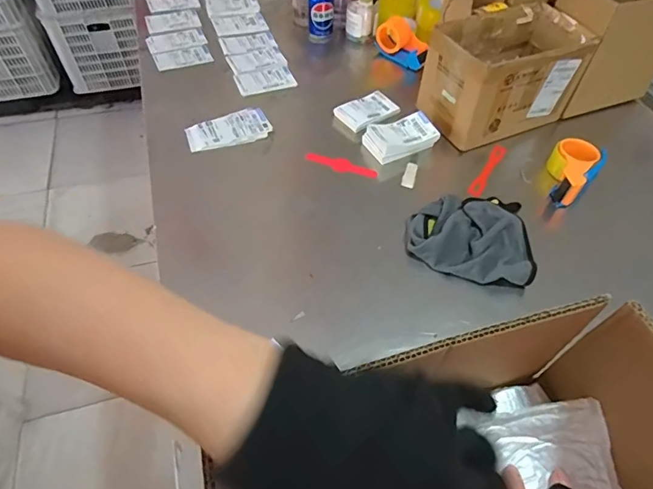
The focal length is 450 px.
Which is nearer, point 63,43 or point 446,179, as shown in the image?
point 446,179

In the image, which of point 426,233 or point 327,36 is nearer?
point 426,233

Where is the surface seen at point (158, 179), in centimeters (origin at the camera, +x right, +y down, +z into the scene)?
(-31.9, -12.5, 86.7)

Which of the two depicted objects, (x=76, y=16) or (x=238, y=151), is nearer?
(x=238, y=151)

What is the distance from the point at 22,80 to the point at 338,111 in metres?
1.611

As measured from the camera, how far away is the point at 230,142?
91.8cm

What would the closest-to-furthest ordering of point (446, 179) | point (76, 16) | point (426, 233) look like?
point (426, 233), point (446, 179), point (76, 16)

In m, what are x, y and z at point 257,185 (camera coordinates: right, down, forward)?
(-0.132, -0.115, 0.870)

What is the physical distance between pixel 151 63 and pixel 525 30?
2.795 feet

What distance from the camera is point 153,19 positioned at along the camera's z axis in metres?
1.175

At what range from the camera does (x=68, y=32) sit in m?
1.774

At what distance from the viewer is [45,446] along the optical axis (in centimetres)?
128.7

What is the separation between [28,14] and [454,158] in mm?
1685

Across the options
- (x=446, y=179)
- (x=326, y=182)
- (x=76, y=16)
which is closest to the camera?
(x=326, y=182)

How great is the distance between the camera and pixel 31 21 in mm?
1706

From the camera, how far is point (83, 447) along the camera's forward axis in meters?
1.309

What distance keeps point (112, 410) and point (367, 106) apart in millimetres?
1133

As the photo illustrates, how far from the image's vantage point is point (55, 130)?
2.123 metres

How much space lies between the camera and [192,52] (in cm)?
109.6

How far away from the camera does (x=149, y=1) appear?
1231mm

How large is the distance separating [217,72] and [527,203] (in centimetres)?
78.3

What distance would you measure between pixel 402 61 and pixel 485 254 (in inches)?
23.89

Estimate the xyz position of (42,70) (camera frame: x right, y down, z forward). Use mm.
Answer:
(-1152, -711, 1873)
